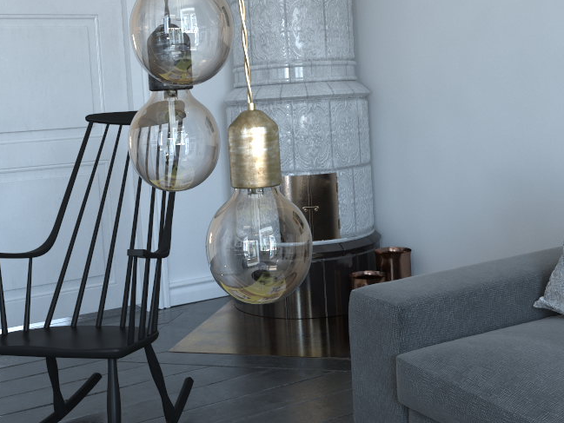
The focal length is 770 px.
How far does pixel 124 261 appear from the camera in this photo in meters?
3.87

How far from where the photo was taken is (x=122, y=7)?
12.2ft

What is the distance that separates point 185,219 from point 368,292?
203cm

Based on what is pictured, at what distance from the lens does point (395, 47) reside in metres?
3.61

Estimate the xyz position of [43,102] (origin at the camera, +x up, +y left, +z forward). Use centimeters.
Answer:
(52, 114, 359)

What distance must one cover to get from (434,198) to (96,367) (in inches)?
64.6

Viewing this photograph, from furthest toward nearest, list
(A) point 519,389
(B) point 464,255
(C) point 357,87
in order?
(C) point 357,87, (B) point 464,255, (A) point 519,389

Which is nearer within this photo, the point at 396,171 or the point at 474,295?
the point at 474,295

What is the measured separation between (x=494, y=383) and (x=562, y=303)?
1.52 feet

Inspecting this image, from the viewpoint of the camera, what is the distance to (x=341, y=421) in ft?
8.04

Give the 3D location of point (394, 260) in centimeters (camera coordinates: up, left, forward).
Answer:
(-22, -52, 356)

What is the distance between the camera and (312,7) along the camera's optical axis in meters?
3.48

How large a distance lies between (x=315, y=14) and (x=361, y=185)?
2.76ft

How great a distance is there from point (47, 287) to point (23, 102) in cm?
89

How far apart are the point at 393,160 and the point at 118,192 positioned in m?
1.37

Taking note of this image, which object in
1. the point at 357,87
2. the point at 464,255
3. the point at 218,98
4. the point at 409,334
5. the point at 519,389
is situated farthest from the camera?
the point at 218,98

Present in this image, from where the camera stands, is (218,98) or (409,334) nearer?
(409,334)

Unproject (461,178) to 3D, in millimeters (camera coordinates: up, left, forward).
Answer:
(146, -779, 3343)

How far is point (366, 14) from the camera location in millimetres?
3771

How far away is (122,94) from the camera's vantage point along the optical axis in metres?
3.78

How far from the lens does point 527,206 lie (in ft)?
9.99

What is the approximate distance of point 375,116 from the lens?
12.5 ft

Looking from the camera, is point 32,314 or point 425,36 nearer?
point 425,36
